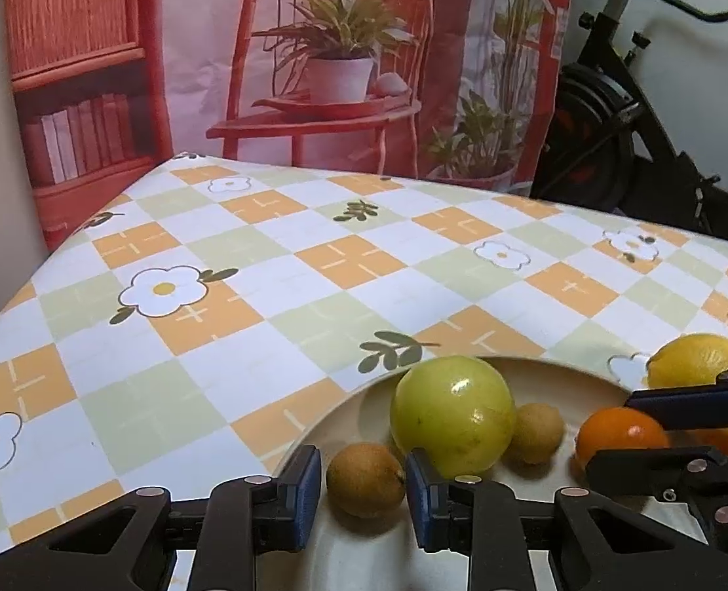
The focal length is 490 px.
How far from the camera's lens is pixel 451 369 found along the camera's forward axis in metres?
0.16

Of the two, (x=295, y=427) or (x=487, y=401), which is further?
(x=295, y=427)

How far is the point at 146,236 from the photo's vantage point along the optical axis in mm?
348

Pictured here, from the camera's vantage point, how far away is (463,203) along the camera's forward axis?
1.446 feet

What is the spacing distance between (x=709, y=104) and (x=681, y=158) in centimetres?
42.5

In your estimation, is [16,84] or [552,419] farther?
[16,84]

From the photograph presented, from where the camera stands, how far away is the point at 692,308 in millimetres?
329

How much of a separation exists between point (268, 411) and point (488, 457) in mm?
106

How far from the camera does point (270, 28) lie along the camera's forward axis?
68.4cm

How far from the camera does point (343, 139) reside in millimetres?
889

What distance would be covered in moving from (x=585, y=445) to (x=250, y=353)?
0.548 feet

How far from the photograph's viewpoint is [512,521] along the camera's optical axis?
84mm

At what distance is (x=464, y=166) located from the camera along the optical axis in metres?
1.15

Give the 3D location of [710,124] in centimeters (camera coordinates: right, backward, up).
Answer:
(105.5, -116.4, 55.2)

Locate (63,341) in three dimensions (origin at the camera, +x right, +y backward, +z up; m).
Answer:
(-0.171, -0.242, -0.022)

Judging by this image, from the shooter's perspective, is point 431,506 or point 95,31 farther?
point 95,31

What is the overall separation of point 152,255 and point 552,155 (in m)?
1.34
